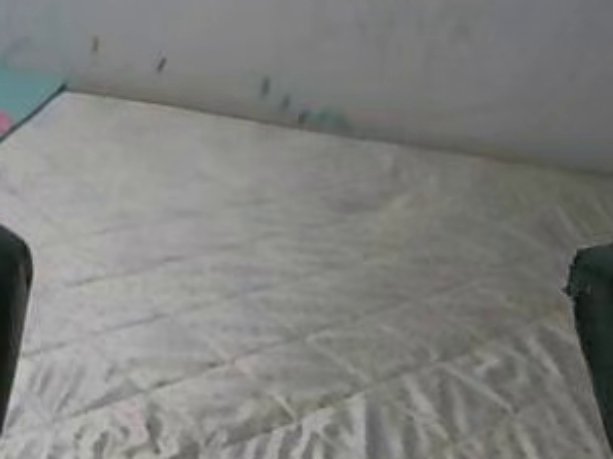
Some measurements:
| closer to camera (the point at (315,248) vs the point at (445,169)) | The point at (315,248). |
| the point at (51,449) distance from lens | 0.629 m. |
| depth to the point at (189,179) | 1.139 m. |
